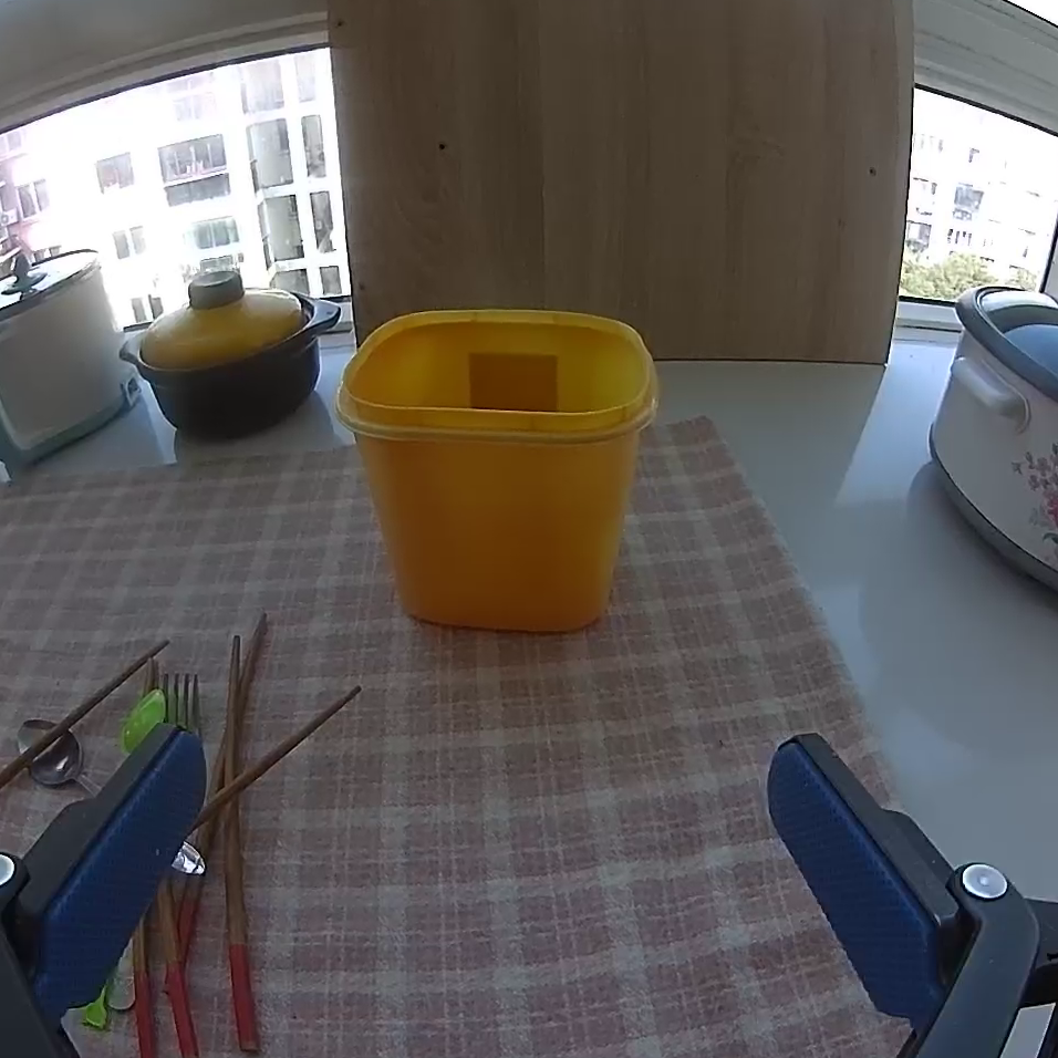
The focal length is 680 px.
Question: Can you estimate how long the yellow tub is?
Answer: It's 6.9 inches long.

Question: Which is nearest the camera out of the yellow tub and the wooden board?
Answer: The yellow tub is in front.

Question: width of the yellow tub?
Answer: About 4.9 inches, judging by the image.

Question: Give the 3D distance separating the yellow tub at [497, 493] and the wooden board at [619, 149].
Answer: About 15.6 inches, straight-line.

